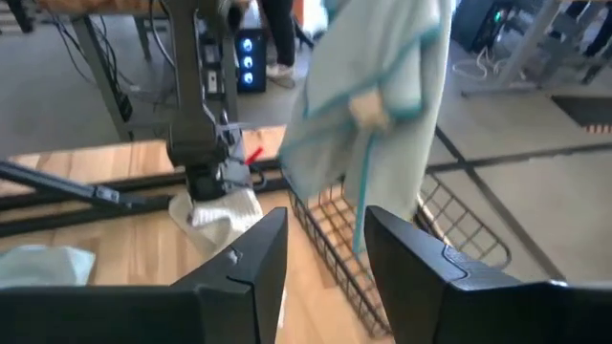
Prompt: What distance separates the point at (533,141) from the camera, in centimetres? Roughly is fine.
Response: 221 centimetres.

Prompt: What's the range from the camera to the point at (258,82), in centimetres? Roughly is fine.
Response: 232 centimetres.

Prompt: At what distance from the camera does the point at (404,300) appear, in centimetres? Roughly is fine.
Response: 8 centimetres.

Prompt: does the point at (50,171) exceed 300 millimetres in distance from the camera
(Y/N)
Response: Y.

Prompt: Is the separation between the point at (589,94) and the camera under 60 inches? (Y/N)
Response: N.

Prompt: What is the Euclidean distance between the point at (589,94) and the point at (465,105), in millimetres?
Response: 1297 millimetres.

